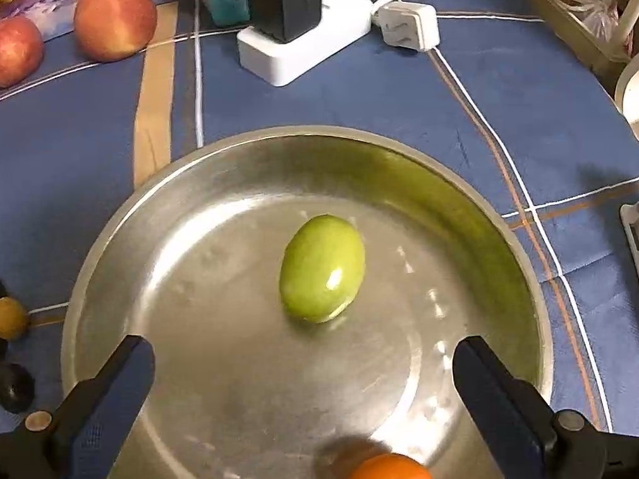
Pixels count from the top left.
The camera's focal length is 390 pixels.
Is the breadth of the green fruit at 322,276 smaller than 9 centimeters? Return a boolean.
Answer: true
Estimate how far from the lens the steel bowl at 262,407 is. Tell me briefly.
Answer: Maybe 17.6 centimeters.
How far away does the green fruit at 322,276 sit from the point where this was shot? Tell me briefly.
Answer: The depth is 16.9 centimeters.
